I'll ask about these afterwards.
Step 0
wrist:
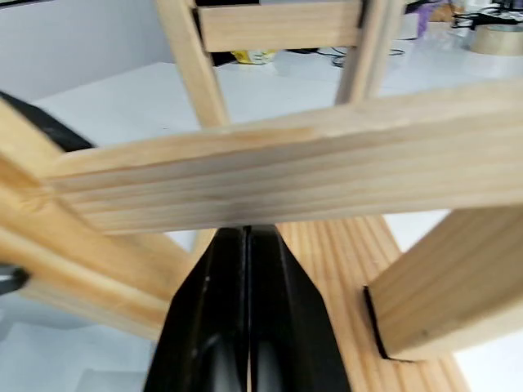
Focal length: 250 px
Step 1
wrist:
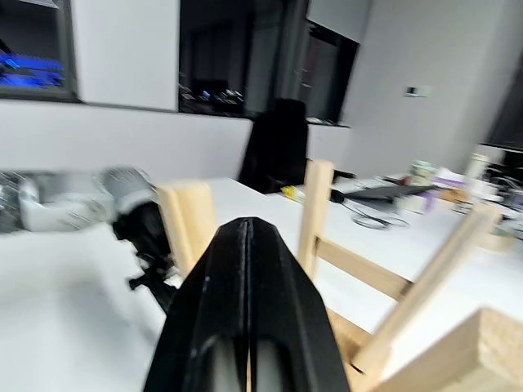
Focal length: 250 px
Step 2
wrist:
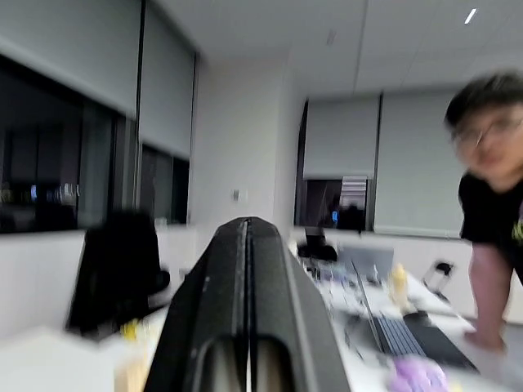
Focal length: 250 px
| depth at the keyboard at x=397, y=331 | 85.5 cm |
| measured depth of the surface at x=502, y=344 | 76.5 cm |
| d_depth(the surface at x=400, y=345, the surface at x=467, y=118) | 22.5 cm |
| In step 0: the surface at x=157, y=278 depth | 12.0 cm |
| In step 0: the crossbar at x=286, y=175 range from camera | 6.2 cm |
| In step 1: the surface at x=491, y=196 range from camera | 114.7 cm |
